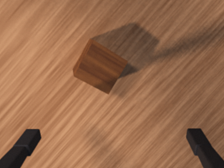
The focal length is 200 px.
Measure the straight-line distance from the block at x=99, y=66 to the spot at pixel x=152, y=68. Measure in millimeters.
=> approximately 71 mm
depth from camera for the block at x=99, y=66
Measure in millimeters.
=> approximately 168 mm
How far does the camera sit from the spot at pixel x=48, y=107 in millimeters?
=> approximately 201 mm
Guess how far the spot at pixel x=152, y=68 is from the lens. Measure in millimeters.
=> approximately 214 mm
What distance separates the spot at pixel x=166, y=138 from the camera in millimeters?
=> approximately 241 mm
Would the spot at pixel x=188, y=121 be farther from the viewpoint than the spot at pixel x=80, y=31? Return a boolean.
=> true
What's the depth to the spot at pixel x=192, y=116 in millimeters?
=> approximately 241 mm
